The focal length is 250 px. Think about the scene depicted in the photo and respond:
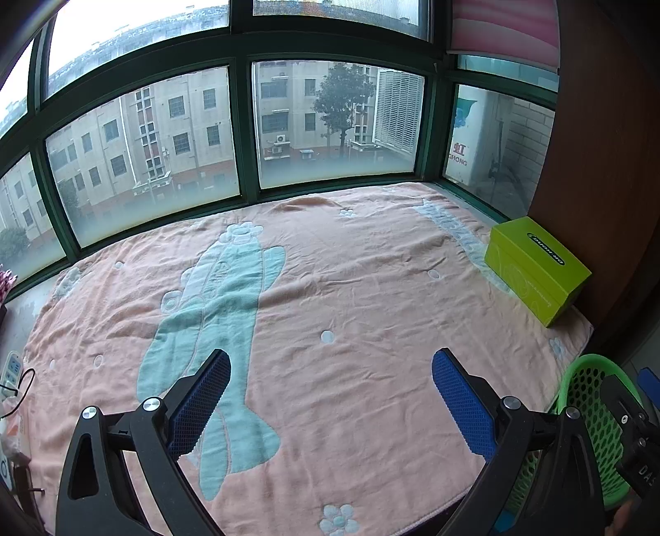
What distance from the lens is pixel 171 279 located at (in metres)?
0.42

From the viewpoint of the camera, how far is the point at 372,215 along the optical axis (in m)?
0.60

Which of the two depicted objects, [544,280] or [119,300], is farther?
[119,300]

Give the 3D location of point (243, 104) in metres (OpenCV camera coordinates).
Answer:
(-0.207, -0.428, 0.481)

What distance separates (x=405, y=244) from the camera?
50.3cm

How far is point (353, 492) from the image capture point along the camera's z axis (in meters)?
0.19

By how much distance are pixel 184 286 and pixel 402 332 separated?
0.38 m

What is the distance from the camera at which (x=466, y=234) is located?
1.811ft

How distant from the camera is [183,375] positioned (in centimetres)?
28.2

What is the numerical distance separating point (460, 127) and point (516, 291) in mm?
833

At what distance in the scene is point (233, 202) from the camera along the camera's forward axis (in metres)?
0.64

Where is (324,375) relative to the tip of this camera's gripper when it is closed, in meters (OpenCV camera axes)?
(-0.005, 0.080, 0.165)

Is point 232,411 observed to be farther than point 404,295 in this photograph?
No

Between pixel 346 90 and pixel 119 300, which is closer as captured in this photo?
pixel 119 300

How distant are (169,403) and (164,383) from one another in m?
0.28

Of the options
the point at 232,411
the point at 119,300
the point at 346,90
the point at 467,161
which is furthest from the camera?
the point at 467,161

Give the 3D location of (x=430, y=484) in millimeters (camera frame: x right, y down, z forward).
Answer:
(106, 213, 186)

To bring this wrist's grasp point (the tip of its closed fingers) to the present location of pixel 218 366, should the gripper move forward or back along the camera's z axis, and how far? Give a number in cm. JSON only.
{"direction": "back", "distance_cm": 3.5}

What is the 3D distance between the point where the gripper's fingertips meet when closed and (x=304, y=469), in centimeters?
17.8

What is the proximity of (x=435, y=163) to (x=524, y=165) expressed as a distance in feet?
1.85

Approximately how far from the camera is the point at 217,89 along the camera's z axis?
0.45 metres

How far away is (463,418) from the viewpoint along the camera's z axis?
0.239 feet

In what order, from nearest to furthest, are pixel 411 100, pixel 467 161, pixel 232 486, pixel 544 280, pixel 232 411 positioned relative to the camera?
pixel 232 486
pixel 232 411
pixel 544 280
pixel 411 100
pixel 467 161

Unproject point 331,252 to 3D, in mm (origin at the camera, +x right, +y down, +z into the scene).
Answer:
(5, -54, 484)

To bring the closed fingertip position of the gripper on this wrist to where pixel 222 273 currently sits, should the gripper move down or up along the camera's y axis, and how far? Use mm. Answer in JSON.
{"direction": "up", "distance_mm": 48}

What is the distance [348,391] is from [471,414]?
227 millimetres

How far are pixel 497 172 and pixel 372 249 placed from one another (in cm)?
92.4
